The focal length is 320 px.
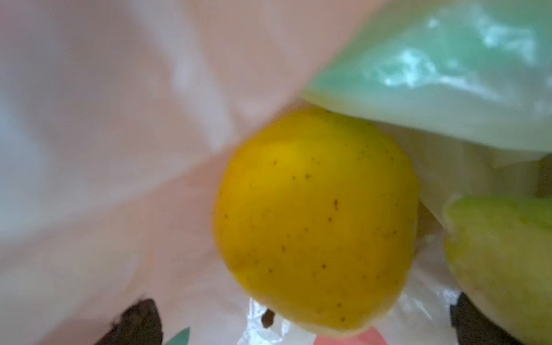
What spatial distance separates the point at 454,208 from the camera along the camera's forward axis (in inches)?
3.34

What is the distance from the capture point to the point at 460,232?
0.082 metres

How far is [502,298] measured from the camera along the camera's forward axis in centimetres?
7.3

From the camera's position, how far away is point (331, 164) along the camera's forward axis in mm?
94

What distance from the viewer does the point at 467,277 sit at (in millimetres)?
81
